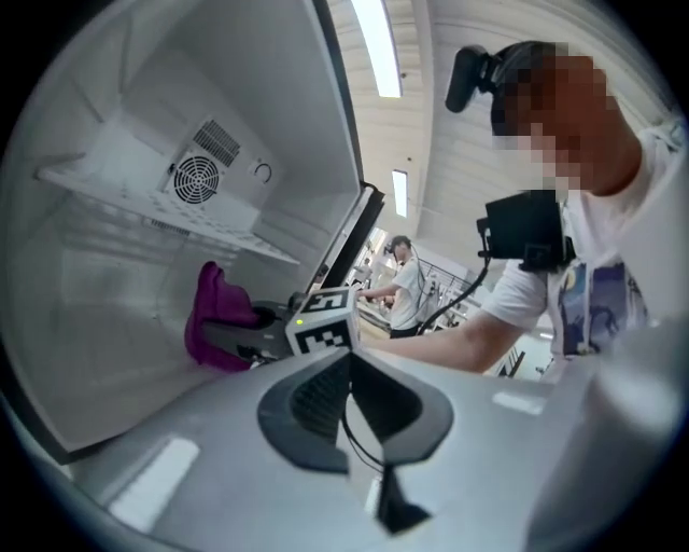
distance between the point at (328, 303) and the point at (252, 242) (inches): 6.1
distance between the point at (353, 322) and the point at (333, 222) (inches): 9.2
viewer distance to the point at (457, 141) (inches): 46.1
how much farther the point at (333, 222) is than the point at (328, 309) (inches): 6.7
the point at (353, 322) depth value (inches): 5.6
